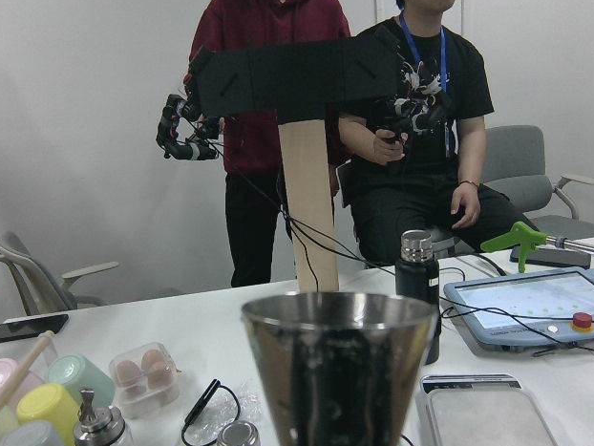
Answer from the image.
Measured from the camera, pixel column 148, row 185 is 7.1 feet away.
Of pixel column 190, row 429 and pixel column 576, row 155, the one sitting further away is pixel column 576, row 155.
Pixel column 576, row 155 and pixel column 148, row 185 are 7.4 feet apart.
The offset in depth of pixel column 529, row 148 relative to pixel column 259, row 394 is 4.6 feet.
The estimated depth of pixel column 488, row 28 from the camera is 7.0 feet.
From the lens, pixel column 504, row 226 is about 4.2 feet away.
The actual distance between pixel column 259, row 394 and pixel column 504, row 226 is close to 2.9 feet.
